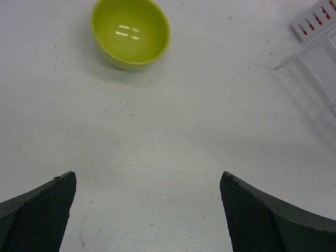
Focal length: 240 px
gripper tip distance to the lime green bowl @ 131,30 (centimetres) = 29.8
